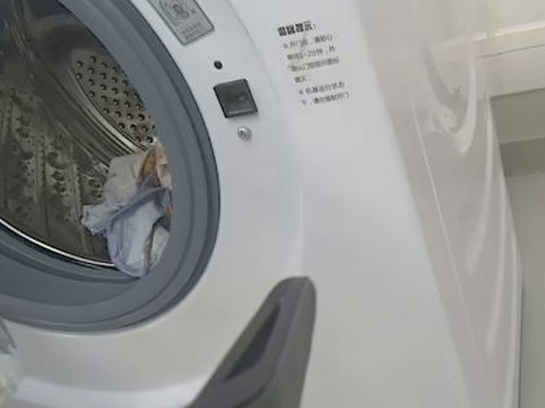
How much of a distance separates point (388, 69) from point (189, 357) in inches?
12.00

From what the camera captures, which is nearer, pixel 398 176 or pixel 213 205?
pixel 398 176

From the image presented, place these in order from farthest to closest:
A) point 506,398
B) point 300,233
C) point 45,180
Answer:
point 45,180 → point 506,398 → point 300,233

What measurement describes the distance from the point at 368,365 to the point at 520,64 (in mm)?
890

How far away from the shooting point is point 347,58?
13.26 inches

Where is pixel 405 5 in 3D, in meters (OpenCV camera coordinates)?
(0.086, -0.132, 0.402)

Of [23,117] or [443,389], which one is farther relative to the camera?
[23,117]

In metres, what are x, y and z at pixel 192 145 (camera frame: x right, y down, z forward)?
(-0.050, -0.037, 0.425)

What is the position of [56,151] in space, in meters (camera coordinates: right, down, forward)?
(-0.238, -0.060, 0.772)

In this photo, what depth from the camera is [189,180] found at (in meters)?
0.438

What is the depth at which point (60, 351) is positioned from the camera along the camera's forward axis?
0.586 meters

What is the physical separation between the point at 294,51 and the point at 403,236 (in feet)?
0.432

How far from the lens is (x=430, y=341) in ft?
1.380

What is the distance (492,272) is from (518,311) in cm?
19.6

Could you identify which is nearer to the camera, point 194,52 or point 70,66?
point 194,52

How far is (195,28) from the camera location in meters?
0.381

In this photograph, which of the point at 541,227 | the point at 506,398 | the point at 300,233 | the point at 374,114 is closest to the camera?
the point at 374,114

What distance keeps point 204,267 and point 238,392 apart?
1.336ft

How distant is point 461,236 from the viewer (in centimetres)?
47.0

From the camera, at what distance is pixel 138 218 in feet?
2.021

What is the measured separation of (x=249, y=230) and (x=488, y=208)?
0.273 m

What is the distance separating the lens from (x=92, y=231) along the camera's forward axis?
2.206 feet

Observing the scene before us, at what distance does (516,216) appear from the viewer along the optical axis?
0.997m
